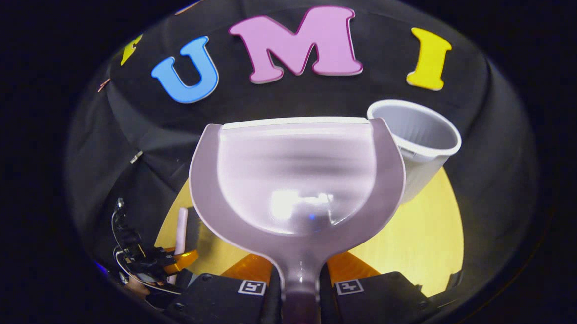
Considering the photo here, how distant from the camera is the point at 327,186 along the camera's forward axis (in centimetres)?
15.2

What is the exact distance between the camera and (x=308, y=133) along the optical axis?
0.551ft

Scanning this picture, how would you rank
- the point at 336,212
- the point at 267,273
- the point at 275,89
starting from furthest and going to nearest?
1. the point at 275,89
2. the point at 336,212
3. the point at 267,273

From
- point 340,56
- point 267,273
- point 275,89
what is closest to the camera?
point 267,273

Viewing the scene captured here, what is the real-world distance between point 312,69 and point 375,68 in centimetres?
15.6

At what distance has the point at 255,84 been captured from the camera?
1.233 feet

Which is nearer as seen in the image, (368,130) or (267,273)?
(267,273)

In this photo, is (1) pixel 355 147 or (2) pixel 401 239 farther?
(2) pixel 401 239

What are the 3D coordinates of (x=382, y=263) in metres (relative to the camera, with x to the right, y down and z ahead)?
(0.238, 0.291, 0.272)

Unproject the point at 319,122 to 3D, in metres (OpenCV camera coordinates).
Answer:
(0.033, -0.050, 0.168)

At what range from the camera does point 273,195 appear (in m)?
0.16

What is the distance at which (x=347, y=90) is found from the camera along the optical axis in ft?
1.14

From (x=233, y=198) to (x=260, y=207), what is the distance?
3.0 centimetres

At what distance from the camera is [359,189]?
0.14m

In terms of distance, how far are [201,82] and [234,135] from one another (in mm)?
362

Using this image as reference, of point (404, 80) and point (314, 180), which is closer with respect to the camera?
point (314, 180)

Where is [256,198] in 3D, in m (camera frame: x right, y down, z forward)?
(-0.034, 0.042, 0.156)

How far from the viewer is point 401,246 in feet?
0.95

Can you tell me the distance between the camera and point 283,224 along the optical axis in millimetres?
144

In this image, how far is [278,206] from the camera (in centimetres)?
15.2

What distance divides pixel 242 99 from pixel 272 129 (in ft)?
1.08

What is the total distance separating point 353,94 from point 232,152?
0.35m

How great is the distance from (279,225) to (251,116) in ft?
1.41
